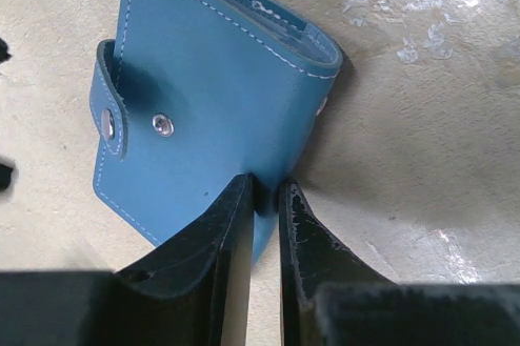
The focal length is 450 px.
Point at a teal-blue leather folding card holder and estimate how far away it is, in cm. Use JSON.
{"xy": [217, 67], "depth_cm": 13.4}
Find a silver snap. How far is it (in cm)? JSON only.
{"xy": [161, 123], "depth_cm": 15.2}
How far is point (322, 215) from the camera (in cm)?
15.5
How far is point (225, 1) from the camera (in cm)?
13.0
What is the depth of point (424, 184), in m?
0.135
